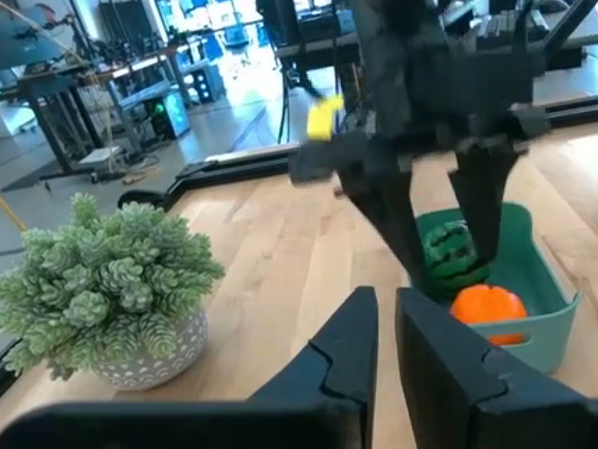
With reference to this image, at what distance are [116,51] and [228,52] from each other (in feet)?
3.519

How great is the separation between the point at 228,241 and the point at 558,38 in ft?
1.759

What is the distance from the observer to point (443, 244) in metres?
0.336

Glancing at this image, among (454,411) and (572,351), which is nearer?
(454,411)

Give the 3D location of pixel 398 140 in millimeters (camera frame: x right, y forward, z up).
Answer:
(58, 256, 48)

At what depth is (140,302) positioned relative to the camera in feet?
0.981

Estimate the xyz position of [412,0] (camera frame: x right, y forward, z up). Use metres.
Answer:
(0.066, 0.256, 0.129)

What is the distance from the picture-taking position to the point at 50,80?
3764 millimetres

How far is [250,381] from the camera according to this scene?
34.0cm

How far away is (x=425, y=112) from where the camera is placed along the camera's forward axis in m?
0.254

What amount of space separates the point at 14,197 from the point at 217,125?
1.832 metres

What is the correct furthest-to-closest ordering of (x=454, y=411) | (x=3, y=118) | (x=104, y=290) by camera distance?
(x=3, y=118) → (x=104, y=290) → (x=454, y=411)

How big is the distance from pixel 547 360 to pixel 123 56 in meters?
4.672

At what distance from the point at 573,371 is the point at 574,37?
31.68 inches

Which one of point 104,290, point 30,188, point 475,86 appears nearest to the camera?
point 475,86

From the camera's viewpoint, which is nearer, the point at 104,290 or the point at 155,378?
the point at 104,290

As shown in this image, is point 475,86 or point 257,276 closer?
point 475,86

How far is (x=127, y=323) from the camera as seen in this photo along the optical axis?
1.003 feet

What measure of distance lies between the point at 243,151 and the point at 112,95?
11.618ft

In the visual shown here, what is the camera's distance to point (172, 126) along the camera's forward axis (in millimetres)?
4437

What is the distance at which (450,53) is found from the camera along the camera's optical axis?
0.777ft

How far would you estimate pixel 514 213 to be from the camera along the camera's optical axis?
35.5 cm

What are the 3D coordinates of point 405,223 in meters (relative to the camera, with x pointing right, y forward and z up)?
(0.064, 0.267, 0.001)
